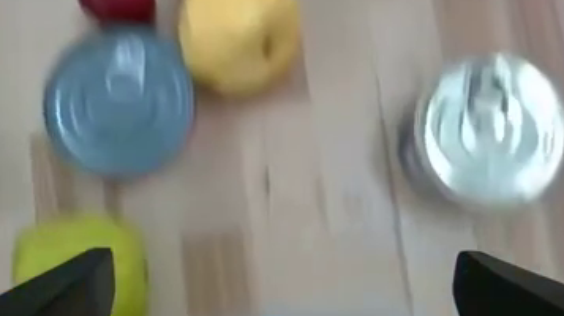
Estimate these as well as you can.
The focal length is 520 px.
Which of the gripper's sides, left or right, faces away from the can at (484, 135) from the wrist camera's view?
left
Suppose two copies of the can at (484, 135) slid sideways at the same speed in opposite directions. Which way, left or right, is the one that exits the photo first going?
right
